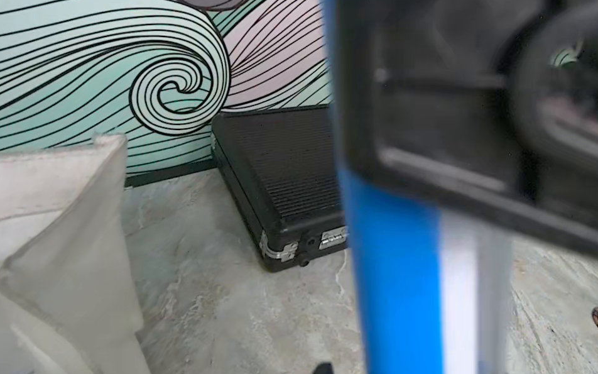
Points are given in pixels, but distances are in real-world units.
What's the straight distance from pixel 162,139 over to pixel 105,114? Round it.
3 inches

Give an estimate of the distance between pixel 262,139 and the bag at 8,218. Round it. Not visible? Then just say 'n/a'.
13 inches

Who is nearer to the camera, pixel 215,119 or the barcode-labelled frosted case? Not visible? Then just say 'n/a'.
n/a

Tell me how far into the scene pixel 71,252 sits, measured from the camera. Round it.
9 inches

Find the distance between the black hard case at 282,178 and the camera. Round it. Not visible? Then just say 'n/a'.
19 inches

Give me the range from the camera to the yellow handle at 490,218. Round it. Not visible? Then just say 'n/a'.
n/a

